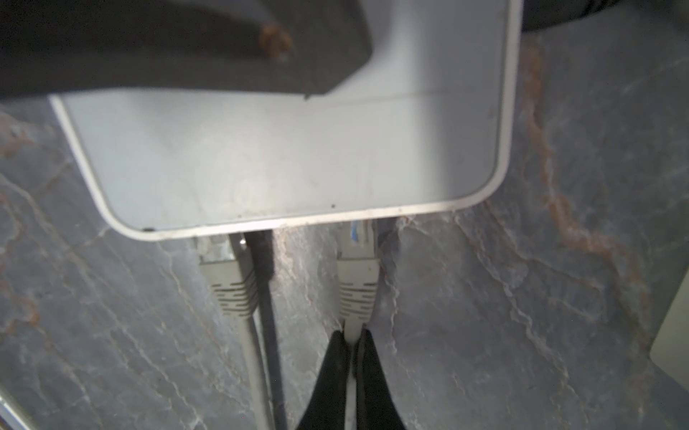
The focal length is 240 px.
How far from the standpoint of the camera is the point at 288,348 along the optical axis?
105 mm

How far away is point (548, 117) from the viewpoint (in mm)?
73

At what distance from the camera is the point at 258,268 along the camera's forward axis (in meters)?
0.09

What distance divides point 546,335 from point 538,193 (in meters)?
0.06

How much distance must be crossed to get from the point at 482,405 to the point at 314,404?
9.6 cm

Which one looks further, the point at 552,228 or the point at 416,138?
the point at 552,228

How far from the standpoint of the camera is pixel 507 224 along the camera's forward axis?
8.4 centimetres

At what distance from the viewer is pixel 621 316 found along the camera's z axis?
0.311 ft

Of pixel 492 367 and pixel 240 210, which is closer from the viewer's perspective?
pixel 240 210

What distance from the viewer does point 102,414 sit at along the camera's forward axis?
122mm

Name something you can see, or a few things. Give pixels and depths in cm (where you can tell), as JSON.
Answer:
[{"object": "dark strip", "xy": [267, 299], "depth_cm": 9.7}, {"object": "plug", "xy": [355, 261]}, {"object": "grey cable", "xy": [352, 323]}]

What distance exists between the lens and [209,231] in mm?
66

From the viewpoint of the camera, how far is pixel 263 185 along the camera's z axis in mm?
62

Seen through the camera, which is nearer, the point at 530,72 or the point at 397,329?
the point at 530,72

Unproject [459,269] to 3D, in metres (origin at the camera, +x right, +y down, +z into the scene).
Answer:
(0.042, 0.022, 0.090)

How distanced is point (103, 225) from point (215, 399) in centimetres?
8.9

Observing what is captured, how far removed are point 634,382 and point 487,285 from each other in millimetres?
85

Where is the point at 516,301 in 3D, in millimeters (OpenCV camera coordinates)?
(65, 35, 94)
